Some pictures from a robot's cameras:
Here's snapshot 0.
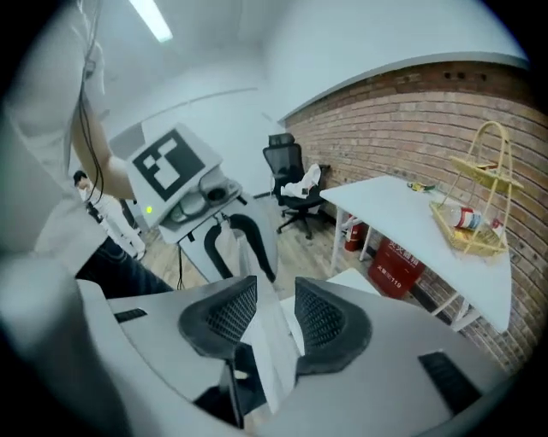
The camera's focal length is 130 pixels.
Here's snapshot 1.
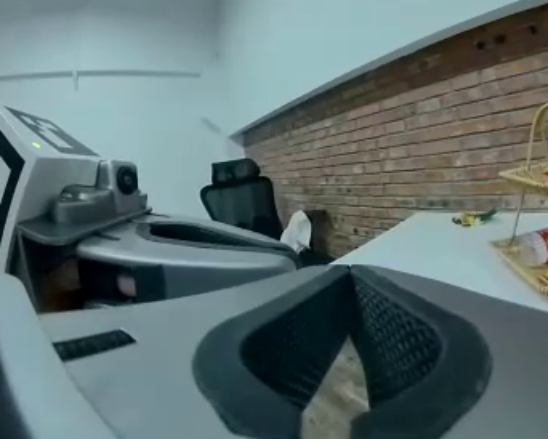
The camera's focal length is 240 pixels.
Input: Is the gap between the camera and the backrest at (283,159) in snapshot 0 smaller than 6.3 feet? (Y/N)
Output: Y
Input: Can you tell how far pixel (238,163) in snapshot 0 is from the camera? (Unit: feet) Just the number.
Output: 7.3
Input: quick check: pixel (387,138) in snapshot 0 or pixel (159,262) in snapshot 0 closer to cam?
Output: pixel (387,138) in snapshot 0
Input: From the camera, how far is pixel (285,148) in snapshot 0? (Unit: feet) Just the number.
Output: 4.7
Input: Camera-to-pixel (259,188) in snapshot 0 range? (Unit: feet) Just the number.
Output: 8.4
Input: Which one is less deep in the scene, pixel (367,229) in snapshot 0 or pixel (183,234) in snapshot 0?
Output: pixel (183,234) in snapshot 0
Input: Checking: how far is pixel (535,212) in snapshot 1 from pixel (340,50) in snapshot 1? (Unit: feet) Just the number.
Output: 3.4
